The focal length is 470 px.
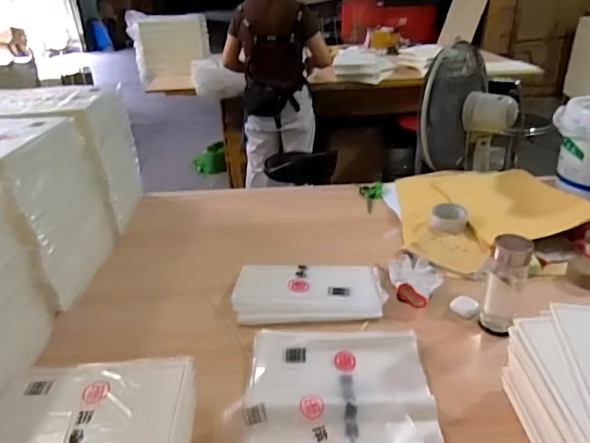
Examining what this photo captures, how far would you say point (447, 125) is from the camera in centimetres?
165.1

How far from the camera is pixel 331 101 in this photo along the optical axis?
2852mm

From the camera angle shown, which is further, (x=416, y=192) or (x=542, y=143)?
(x=542, y=143)

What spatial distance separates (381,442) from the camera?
0.69 metres

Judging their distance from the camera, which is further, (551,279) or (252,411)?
(551,279)

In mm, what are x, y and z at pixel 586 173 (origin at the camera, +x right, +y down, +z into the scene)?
(818, -134, 1312)

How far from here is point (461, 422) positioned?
726mm

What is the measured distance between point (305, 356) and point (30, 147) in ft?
2.15

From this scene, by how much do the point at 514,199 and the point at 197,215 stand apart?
2.761ft

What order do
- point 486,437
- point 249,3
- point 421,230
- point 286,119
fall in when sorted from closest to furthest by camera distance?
point 486,437 → point 421,230 → point 249,3 → point 286,119

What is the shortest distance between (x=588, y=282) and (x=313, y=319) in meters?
0.58

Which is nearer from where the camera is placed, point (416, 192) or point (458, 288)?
point (458, 288)

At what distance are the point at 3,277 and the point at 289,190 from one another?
0.84 m

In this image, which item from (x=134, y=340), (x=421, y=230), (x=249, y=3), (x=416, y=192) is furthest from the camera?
(x=249, y=3)

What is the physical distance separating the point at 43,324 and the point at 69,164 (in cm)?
34.4

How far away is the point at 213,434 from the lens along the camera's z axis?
70.6 cm

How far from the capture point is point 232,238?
117.2 centimetres

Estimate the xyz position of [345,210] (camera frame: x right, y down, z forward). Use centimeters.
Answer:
(14.4, -3.0, 133.8)

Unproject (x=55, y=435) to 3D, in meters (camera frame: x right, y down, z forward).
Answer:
(-0.311, 0.277, 0.607)

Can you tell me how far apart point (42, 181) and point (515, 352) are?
2.955 ft

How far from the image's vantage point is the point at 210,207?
1325 mm

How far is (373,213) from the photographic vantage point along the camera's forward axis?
1.32m

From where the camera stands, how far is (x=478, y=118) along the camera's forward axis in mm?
1486
